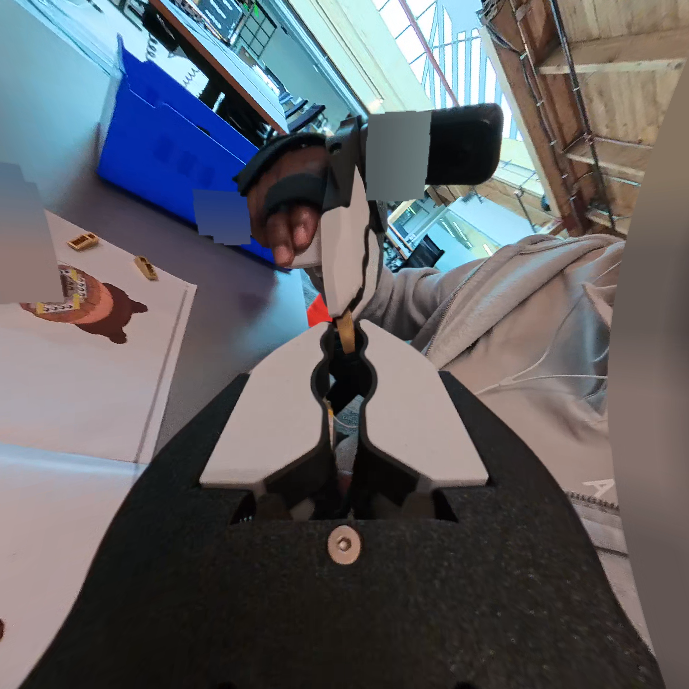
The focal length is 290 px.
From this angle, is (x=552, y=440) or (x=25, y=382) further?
(x=552, y=440)

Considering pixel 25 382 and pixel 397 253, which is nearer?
pixel 25 382

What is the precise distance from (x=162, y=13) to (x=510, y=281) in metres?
1.774

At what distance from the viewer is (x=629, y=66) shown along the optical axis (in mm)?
2577

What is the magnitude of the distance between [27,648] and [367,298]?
0.200 metres

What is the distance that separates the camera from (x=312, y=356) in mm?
103

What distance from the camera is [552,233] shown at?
4.975 m

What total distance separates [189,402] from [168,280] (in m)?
0.140

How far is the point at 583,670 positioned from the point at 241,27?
6.971 m

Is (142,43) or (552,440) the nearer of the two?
(552,440)

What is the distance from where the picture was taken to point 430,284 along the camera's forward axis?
1.356 feet

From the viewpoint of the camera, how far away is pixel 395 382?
0.298 ft

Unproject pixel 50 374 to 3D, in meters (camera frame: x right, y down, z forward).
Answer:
(-0.167, 0.017, 0.164)

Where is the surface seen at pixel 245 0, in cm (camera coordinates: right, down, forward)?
(-154.1, -538.2, 452.3)

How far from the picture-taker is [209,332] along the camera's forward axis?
0.917 feet

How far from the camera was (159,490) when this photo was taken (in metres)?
0.062

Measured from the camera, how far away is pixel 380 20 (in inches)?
187.77
